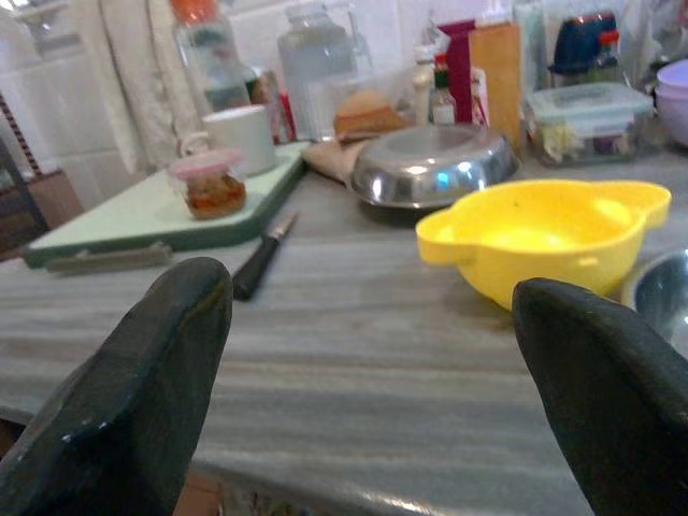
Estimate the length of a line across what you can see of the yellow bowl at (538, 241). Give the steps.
True span ≈ 13.2 cm
Opposite edges: (424, 260), (666, 221)
Apparent span = √((666 − 424)² + (260 − 221)²) = 245 px
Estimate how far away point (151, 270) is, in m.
0.42
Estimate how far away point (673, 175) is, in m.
0.40
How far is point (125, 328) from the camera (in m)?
0.07
